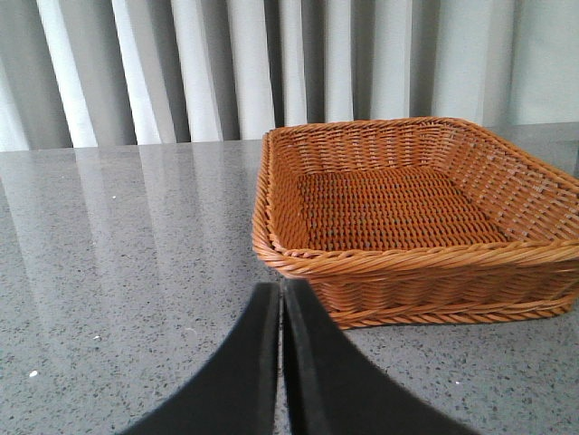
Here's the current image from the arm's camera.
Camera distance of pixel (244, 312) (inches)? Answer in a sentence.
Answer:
Judging by eye, pixel (244, 312) is 3.8 inches from the camera.
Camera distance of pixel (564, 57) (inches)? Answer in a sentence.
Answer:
Judging by eye, pixel (564, 57) is 28.4 inches from the camera.
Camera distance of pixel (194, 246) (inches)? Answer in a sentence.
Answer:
Judging by eye, pixel (194, 246) is 16.4 inches from the camera.
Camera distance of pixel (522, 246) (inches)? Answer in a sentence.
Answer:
Judging by eye, pixel (522, 246) is 10.5 inches from the camera.
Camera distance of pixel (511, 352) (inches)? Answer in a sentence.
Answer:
Judging by eye, pixel (511, 352) is 10.8 inches from the camera.
